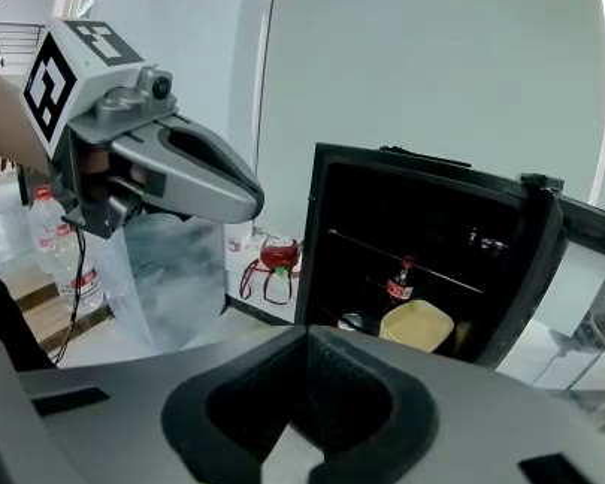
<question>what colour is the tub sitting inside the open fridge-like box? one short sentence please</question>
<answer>the tub is pale yellow.</answer>
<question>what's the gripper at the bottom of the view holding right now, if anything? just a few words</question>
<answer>nothing, it's empty</answer>
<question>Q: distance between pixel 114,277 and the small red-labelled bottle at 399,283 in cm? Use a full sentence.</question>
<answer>Pixel 114,277 and the small red-labelled bottle at 399,283 are 120.4 centimetres apart.</answer>
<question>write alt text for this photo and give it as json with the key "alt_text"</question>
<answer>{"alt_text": "wide-angle view past a gripper towards an open black cabinet with a bottle and a tub inside, with a second gripper at the upper left"}</answer>
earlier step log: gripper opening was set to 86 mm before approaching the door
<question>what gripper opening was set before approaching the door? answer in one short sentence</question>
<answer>the gripper opening was set to 86 mm.</answer>
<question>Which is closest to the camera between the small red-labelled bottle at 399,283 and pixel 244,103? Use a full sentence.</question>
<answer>Between the small red-labelled bottle at 399,283 and pixel 244,103, the one closer to the camera is the small red-labelled bottle at 399,283.</answer>
